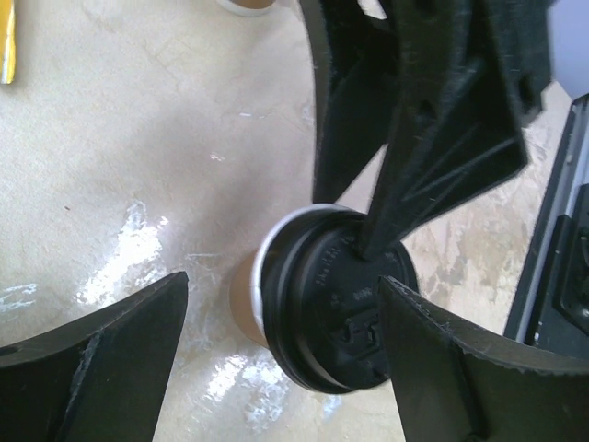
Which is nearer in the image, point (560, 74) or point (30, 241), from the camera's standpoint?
point (30, 241)

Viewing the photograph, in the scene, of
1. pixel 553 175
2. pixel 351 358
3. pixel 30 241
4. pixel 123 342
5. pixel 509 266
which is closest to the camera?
pixel 123 342

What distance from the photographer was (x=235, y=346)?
239mm

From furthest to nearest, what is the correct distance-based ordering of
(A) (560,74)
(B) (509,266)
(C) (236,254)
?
(A) (560,74)
(B) (509,266)
(C) (236,254)

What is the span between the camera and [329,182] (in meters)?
0.189

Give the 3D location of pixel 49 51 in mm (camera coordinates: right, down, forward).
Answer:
(-161, -111, 227)

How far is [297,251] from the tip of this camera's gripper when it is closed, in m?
0.018

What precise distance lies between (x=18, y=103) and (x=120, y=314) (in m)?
0.194

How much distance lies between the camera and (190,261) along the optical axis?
0.781ft

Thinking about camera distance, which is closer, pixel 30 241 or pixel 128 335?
pixel 128 335

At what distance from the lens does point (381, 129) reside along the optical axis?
18.5 centimetres

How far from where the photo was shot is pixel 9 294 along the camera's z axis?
0.192m

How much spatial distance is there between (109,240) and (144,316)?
0.445 feet

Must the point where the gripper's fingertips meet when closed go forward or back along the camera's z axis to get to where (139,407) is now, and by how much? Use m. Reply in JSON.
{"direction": "back", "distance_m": 0.046}

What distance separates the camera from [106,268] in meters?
0.215

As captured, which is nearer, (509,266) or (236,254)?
(236,254)

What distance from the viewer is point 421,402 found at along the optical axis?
96mm

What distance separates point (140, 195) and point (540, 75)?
0.221 meters

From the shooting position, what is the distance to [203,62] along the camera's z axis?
0.902ft

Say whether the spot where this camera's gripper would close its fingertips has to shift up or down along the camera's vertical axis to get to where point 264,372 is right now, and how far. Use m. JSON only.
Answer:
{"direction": "down", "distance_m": 0.077}

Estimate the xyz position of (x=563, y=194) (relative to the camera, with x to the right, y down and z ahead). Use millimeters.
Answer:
(349, -39, 471)

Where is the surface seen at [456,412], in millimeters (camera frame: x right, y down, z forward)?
(33, 40, 75)

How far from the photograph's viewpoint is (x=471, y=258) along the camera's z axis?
36.1 centimetres

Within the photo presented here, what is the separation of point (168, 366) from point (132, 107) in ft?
0.617

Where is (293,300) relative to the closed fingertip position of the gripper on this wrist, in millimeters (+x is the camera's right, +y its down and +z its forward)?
(5, 8, 4)

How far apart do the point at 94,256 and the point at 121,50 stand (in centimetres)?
14.5

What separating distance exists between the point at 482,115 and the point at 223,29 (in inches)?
9.26
